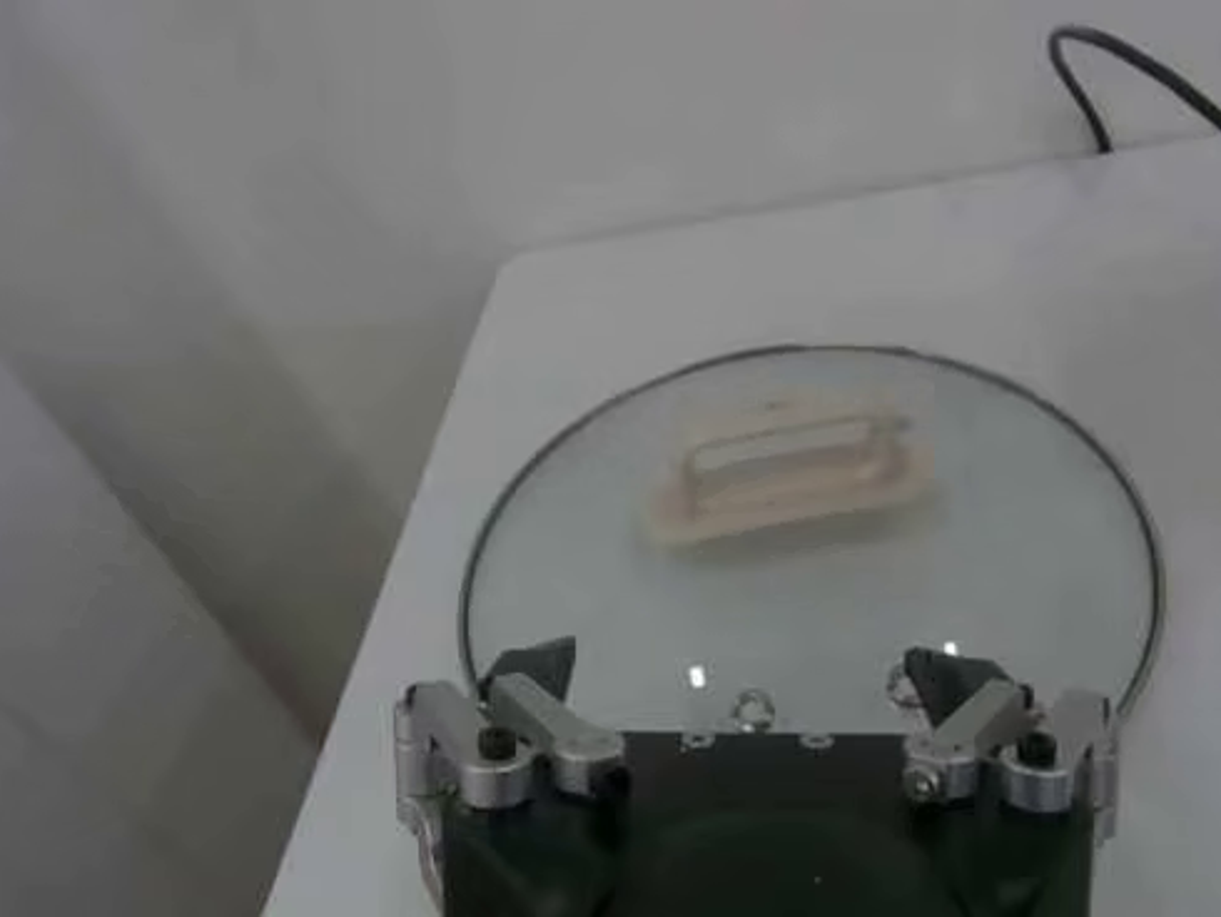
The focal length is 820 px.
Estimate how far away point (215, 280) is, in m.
0.626
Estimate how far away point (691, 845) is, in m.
0.134
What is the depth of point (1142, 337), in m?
0.419
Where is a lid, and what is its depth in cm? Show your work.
Pixel: (808, 512)
Edge pixels: (479, 539), (1152, 539)
Apparent size = 1152 - 479 = 673 px
True size ≈ 28.2 cm
Distance = focal length × true size / apparent size = 820 × 28.2 / 673 = 34.4 cm
